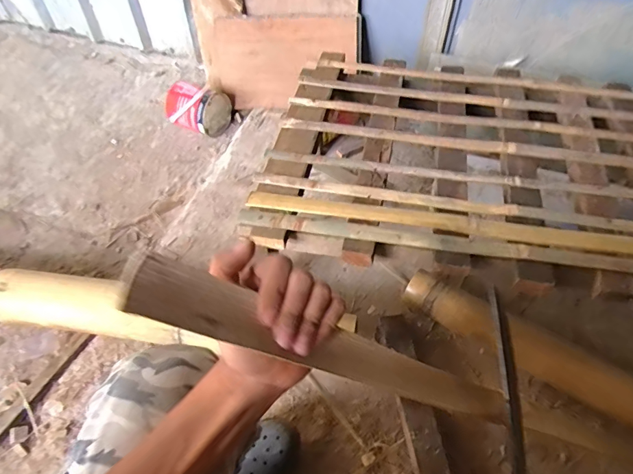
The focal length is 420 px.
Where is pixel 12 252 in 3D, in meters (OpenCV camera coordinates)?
(-0.817, 0.041, 1.173)

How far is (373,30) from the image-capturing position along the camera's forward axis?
1.412 meters

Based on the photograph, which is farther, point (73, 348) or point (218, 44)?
point (218, 44)

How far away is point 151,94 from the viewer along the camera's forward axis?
1.640 m

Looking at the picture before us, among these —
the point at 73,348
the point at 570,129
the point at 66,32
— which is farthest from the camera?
the point at 66,32

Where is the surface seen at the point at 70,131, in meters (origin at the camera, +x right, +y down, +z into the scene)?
(-0.851, -0.371, 1.495)

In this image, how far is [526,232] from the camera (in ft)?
2.408

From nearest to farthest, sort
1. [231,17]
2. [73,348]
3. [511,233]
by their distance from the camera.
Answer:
[511,233], [73,348], [231,17]

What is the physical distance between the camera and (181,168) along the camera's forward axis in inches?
54.81

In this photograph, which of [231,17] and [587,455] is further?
[231,17]

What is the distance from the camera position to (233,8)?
136.2 cm

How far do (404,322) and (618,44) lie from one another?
3.297 feet

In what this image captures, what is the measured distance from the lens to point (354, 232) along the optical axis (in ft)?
2.513

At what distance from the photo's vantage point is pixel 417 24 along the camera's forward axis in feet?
4.690

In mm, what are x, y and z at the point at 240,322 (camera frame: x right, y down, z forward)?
(-52, 59, 295)

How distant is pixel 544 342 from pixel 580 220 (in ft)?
0.910

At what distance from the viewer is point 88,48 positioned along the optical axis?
6.098 ft

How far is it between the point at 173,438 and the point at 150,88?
5.533 feet

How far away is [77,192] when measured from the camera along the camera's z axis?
1.405m

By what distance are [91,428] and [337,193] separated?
54.7 centimetres

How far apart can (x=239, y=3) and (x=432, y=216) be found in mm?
1091

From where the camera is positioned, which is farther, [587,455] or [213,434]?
[587,455]

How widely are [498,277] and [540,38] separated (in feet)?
2.950
